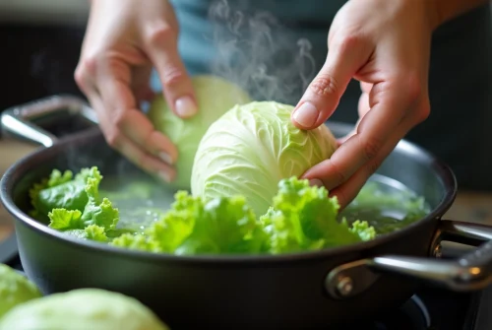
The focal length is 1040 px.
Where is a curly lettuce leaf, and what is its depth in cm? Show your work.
Position in the image: (307, 220)
Edges: (268, 211), (370, 234)
Apparent span = sqrt((370 - 268)^2 + (234 - 211)^2) = 105 px
Real span ≈ 7.0 cm
Depth = focal length * real span / apparent span = 1040 * 7.0 / 105 = 69.3 cm
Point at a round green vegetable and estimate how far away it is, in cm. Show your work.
Position in the image: (256, 153)
Edges: (192, 174), (329, 130)
Apparent span = sqrt((329 - 192)^2 + (174 - 130)^2) = 144 px
Real span ≈ 11.2 cm
Depth = focal length * real span / apparent span = 1040 * 11.2 / 144 = 80.9 cm
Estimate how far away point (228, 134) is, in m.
0.83
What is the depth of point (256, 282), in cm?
65.9
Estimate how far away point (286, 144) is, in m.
0.81
